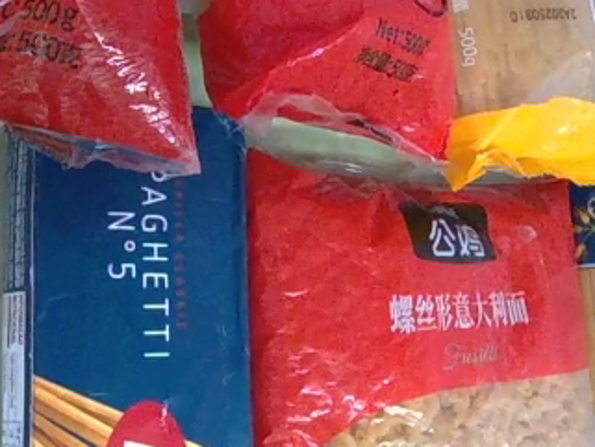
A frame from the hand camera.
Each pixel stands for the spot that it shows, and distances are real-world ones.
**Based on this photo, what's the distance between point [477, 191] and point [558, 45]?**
It comes to 3.1 in.

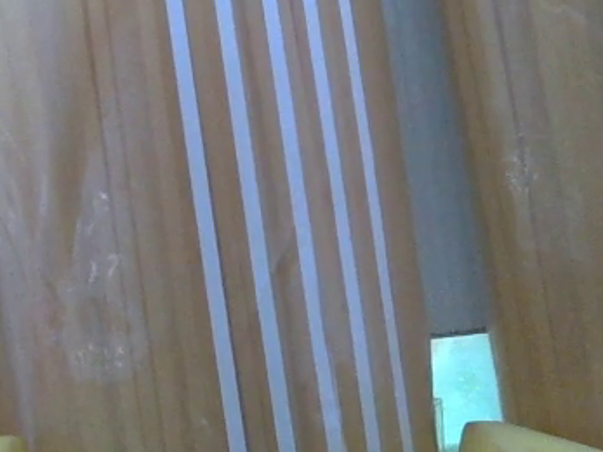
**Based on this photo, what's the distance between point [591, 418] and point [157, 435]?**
It comes to 2.3 in.

